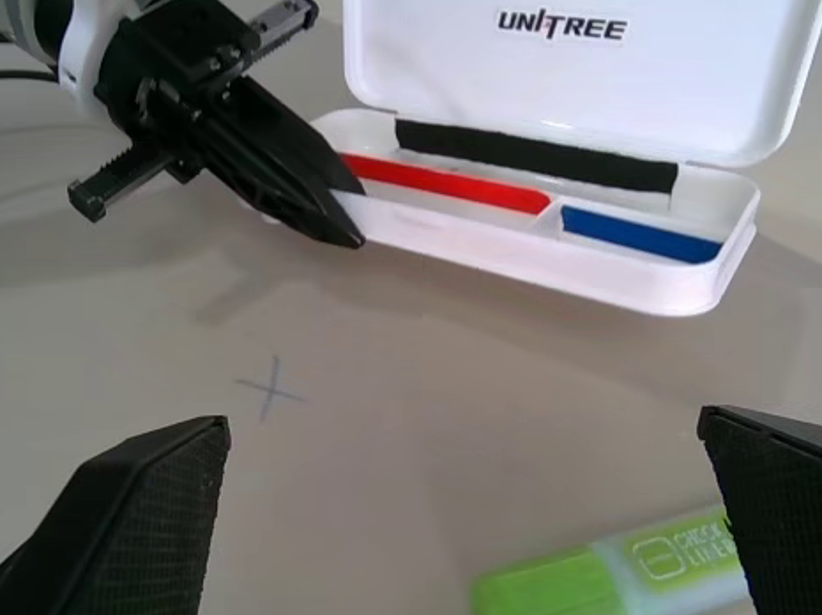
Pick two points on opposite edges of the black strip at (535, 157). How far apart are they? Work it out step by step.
Real size ≈ 14.0 cm
Edges: (396, 133), (675, 181)
Size in the image = sqrt((675 - 396)^2 + (181 - 133)^2) = 283 px
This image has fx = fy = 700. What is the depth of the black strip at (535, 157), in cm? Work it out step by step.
Depth = focal length * real size / size in the image = 700 * 14.0 / 283 = 34.6 cm
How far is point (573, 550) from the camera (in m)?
0.18
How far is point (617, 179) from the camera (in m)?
0.32
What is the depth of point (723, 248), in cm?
24.6
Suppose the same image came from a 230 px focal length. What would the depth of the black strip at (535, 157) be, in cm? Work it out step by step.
Depth = focal length * real size / size in the image = 230 * 14.0 / 283 = 11.4 cm
